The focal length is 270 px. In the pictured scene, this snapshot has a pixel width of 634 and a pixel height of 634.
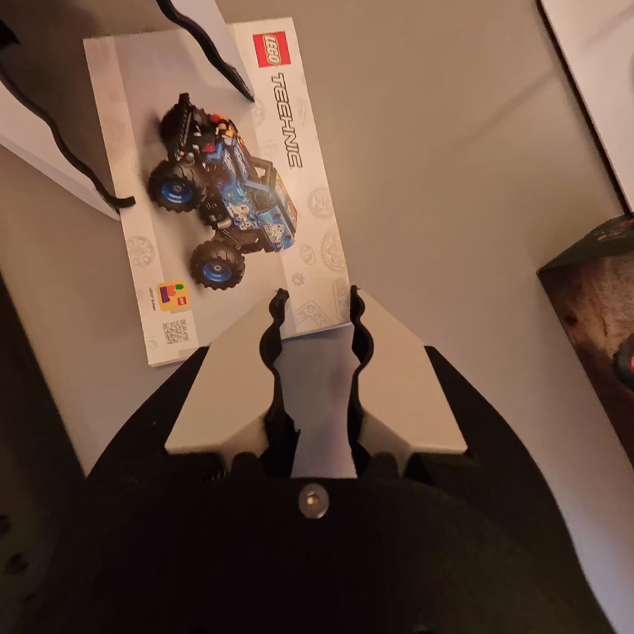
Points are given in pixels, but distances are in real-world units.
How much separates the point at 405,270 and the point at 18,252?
9.12 inches

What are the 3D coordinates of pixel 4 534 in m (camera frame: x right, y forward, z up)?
(-0.158, 0.134, -0.110)

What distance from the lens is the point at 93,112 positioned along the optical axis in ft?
0.522

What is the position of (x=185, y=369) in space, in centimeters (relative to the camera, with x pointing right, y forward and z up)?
(-4.1, 8.3, -1.6)

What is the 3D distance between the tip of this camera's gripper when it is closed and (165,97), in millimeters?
151

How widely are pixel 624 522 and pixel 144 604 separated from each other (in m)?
0.293

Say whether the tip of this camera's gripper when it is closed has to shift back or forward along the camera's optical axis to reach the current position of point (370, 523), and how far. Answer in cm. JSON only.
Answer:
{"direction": "back", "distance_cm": 10.6}

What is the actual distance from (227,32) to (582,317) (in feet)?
0.842

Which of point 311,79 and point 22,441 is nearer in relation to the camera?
point 22,441

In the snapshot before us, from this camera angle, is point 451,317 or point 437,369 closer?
point 437,369

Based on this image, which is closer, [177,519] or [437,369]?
[177,519]

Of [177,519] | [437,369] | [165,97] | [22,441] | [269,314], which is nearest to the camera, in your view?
[177,519]

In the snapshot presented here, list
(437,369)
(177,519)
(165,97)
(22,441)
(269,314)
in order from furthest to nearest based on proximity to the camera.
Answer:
(165,97) → (22,441) → (269,314) → (437,369) → (177,519)

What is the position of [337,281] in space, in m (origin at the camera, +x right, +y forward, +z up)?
(0.013, 0.170, 0.023)

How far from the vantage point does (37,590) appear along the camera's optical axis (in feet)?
0.444

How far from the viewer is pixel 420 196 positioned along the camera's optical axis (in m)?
0.175

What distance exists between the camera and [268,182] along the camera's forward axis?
0.167 metres

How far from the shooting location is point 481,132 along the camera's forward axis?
0.589 feet

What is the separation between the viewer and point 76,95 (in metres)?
0.158

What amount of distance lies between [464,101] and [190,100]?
0.585 feet

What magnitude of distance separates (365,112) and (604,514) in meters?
0.314

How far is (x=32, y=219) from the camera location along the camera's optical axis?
155 millimetres

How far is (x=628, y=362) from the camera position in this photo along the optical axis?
15.2 cm

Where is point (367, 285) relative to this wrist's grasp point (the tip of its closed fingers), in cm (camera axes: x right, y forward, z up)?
(3.2, 1.9, 0.5)

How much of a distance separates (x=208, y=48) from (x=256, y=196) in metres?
0.071

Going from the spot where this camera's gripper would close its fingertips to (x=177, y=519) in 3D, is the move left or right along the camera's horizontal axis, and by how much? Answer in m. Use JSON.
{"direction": "left", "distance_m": 0.025}

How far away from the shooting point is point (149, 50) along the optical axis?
0.162 meters
